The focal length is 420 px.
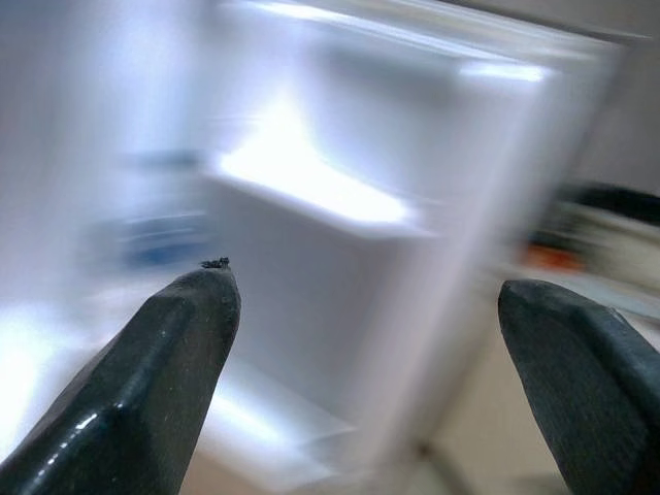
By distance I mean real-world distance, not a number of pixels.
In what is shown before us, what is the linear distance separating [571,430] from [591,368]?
0.014 m

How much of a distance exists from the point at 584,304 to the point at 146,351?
0.247 feet

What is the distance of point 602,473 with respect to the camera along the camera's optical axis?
67mm

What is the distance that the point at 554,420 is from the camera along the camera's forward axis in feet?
0.255

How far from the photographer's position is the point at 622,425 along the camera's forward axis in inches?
2.42

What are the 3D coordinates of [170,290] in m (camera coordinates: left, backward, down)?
(0.032, -0.082, 0.008)

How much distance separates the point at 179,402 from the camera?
2.89 inches

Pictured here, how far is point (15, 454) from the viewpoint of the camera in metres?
0.055

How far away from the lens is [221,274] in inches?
3.63

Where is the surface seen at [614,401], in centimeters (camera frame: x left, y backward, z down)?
(-4.2, -6.2, 2.3)

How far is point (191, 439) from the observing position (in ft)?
0.268

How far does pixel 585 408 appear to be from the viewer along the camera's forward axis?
6.9cm

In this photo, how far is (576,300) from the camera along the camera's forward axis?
0.259ft

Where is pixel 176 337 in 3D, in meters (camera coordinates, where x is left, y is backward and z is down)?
(0.026, -0.070, 0.015)

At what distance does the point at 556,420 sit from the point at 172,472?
7.0 cm
